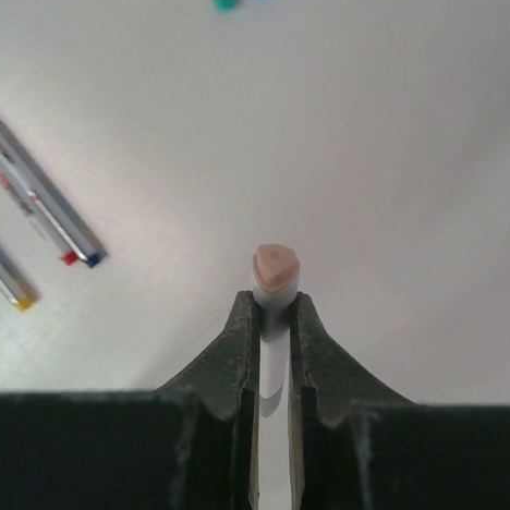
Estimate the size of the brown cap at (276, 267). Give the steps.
Actual size ≈ 1.2 cm
Edge pixels: (276, 244), (276, 290)
Size in the image = 290 - 244 = 46 px
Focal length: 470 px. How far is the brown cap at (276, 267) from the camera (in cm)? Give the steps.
Distance = focal length × actual size / size in the image = 470 × 1.2 / 46 = 12.3 cm
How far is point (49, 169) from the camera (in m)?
0.281
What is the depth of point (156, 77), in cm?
25.3
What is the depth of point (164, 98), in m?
0.257
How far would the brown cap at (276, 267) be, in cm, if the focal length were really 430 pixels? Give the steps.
Distance = focal length × actual size / size in the image = 430 × 1.2 / 46 = 11.2 cm
